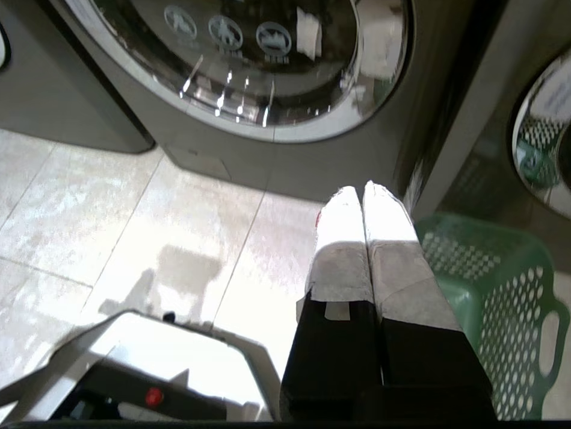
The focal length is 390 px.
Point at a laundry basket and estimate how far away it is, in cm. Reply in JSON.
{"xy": [488, 261], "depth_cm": 83.7}
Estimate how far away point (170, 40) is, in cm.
63.3
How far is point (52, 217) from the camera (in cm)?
107.1
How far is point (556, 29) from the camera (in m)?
0.418
